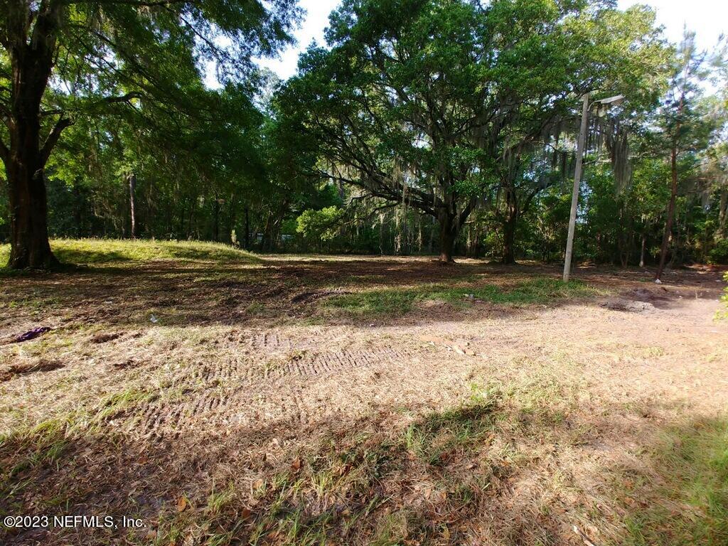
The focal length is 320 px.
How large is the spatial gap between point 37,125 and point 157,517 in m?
9.79

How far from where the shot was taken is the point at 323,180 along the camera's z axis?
44.0 ft

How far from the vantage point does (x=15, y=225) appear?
23.8 ft

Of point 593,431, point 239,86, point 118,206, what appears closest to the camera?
point 593,431

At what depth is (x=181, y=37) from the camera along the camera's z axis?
7293mm

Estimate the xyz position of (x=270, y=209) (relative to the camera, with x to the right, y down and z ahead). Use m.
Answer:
(-6.86, -4.67, 23.33)

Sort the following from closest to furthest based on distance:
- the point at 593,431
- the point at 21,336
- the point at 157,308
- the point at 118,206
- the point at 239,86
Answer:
the point at 593,431
the point at 21,336
the point at 157,308
the point at 239,86
the point at 118,206

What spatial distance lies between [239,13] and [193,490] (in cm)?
863

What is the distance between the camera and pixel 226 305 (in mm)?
5113

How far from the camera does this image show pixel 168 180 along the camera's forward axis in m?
9.68

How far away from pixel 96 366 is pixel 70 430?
958mm

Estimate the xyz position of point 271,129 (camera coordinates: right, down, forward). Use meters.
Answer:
(-3.04, -4.74, 10.51)

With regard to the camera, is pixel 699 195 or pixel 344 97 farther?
pixel 699 195

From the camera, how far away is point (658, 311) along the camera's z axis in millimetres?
5750

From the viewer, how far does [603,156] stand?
40.2 ft

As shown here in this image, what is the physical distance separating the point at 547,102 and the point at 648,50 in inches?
111

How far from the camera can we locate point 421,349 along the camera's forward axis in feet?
11.1

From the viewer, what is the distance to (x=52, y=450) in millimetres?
1653

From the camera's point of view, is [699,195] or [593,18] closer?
[593,18]

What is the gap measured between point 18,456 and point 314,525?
5.11 feet

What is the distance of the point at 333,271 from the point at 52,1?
7.73 metres

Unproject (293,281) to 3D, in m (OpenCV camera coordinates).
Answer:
(-1.71, 0.22, 7.78)

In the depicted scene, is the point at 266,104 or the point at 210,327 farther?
the point at 266,104
